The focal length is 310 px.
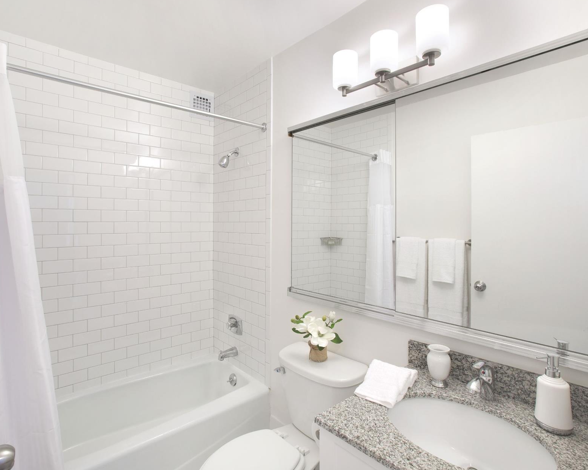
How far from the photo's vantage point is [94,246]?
212cm

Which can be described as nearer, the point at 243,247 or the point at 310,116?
the point at 310,116

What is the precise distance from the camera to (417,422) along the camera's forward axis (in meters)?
1.11

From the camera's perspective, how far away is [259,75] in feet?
7.25

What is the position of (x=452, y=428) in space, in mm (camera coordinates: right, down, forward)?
(547, 664, 1077)

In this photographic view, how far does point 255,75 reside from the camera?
7.35ft

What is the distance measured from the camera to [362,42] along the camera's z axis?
155 cm

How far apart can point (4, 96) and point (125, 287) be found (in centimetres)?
150

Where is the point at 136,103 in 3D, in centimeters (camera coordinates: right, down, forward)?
(-114, -95, 226)

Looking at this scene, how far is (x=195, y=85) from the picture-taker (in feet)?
8.39

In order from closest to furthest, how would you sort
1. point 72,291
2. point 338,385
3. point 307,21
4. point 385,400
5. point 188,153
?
1. point 385,400
2. point 338,385
3. point 307,21
4. point 72,291
5. point 188,153

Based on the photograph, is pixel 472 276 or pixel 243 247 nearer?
pixel 472 276

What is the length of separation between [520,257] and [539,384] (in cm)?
40

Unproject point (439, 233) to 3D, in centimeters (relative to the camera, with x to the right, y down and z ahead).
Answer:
(59, -1, 127)

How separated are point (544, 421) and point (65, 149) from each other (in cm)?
268

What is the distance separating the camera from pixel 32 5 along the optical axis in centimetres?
160

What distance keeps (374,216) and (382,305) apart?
42 cm

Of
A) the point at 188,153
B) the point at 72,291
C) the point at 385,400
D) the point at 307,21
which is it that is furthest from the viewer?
the point at 188,153

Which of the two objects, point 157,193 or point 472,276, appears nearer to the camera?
point 472,276

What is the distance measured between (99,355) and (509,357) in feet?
7.78

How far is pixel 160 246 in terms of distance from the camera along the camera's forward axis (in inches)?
94.4

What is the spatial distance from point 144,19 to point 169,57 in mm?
385

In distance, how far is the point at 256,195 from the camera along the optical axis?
2191 millimetres
